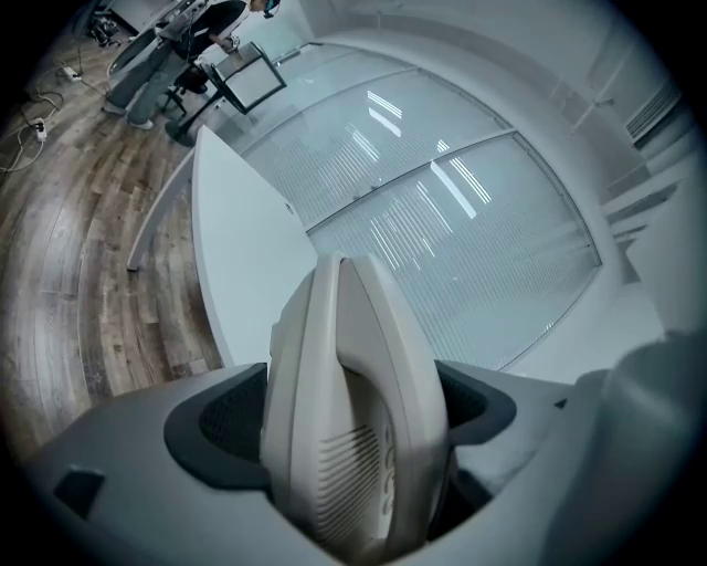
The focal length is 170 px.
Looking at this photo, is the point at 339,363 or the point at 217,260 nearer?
the point at 339,363

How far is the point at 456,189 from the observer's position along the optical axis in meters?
0.740

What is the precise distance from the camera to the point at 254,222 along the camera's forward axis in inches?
15.60

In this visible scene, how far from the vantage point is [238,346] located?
0.186m

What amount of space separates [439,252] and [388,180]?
0.458 m

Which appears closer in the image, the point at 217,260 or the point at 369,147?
the point at 217,260

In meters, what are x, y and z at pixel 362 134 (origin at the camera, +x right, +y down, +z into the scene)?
(0.058, -0.956, 0.866)

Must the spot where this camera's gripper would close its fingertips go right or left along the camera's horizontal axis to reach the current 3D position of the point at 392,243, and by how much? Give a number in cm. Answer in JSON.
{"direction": "right", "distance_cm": 18.0}

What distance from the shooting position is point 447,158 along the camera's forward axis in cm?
75.5

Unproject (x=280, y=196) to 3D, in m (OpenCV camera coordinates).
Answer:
(-0.362, -0.423, 0.727)

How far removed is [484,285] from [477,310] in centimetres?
12.1

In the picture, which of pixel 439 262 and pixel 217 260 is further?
pixel 439 262

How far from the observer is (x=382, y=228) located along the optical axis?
0.802 metres

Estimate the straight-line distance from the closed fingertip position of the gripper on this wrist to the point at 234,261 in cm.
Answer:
28.3

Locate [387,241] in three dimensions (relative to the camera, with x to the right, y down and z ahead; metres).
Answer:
(0.163, -0.199, 0.792)

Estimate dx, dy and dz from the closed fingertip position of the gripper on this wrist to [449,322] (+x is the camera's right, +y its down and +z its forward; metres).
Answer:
(0.430, 0.131, 0.587)

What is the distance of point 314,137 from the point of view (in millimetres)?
939

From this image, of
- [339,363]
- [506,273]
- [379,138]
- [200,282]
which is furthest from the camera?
[379,138]

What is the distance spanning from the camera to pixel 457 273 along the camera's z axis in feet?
2.330

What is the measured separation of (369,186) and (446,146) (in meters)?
0.561

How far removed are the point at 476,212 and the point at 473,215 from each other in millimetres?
26

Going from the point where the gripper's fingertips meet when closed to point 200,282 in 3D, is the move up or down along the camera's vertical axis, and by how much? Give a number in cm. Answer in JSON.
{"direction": "up", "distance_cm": 5.3}

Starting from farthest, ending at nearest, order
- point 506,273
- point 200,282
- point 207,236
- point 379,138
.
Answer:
point 379,138
point 506,273
point 207,236
point 200,282

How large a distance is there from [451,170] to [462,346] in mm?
927

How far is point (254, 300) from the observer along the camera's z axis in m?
0.267

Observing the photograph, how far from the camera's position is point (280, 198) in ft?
2.343

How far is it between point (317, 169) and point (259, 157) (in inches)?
24.26
